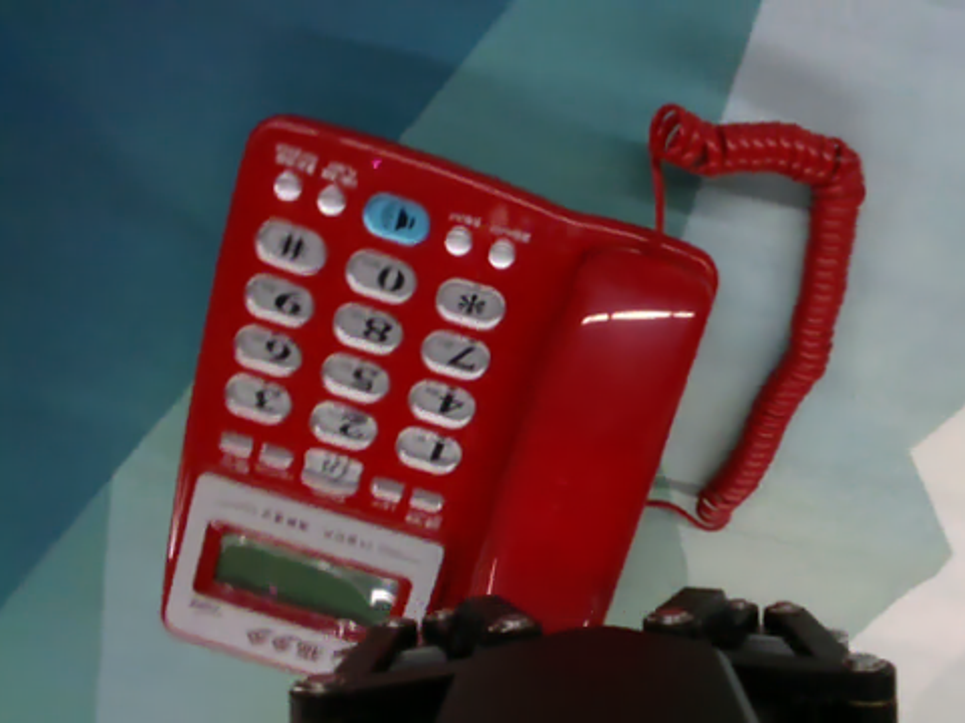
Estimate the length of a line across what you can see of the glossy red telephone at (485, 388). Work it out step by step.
Real size ≈ 20.3 cm
Edge pixels: (203, 342), (778, 437)
Size in the image = √((778 − 203)² + (437 − 342)²) = 583 px
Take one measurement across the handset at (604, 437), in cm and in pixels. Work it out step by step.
Real size ≈ 4.9 cm
Edge pixels: (526, 411), (660, 456)
Size in the image = √((660 − 526)² + (456 − 411)²) = 141 px
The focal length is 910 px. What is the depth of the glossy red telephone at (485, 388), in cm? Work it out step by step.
Depth = focal length × real size / size in the image = 910 × 20.3 / 583 = 31.7 cm
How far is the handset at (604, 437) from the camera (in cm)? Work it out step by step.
Depth = focal length × real size / size in the image = 910 × 4.9 / 141 = 31.6 cm
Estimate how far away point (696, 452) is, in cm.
35.6
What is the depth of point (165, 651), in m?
0.44
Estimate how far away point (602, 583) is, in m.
0.34
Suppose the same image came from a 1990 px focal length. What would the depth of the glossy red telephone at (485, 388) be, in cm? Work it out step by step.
Depth = focal length × real size / size in the image = 1990 × 20.3 / 583 = 69.3 cm
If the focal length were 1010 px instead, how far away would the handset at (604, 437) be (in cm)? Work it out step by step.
Depth = focal length × real size / size in the image = 1010 × 4.9 / 141 = 35.1 cm
